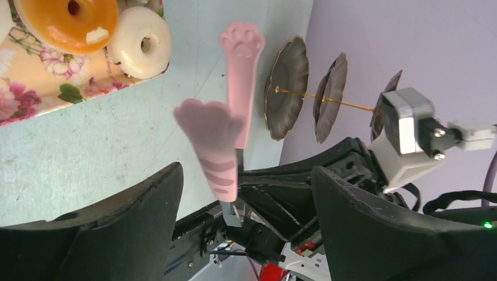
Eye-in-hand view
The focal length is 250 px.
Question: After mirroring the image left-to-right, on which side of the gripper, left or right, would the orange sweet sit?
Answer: right

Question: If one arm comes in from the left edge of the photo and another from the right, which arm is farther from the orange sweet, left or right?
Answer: right

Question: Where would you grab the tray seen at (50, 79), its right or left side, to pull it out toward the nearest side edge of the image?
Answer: left

